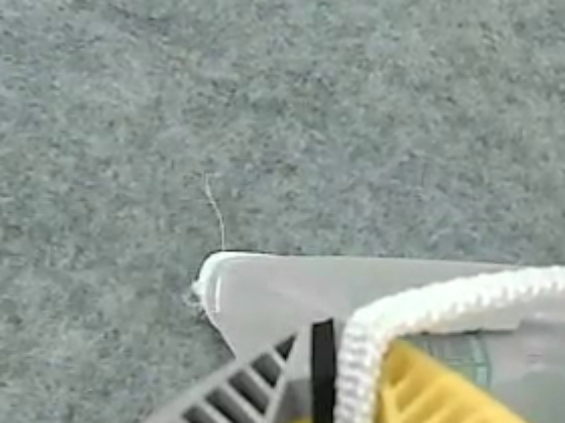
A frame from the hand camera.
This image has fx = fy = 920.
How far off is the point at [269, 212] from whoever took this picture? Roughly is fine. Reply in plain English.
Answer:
323 mm, roughly.
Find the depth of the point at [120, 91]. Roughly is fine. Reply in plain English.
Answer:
329 mm or so.
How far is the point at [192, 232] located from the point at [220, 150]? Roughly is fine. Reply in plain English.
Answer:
Straight line: 33 mm.
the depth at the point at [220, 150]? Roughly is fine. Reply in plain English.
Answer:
It's roughly 328 mm from the lens.
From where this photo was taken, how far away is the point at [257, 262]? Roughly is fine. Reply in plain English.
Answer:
314 mm from the camera.
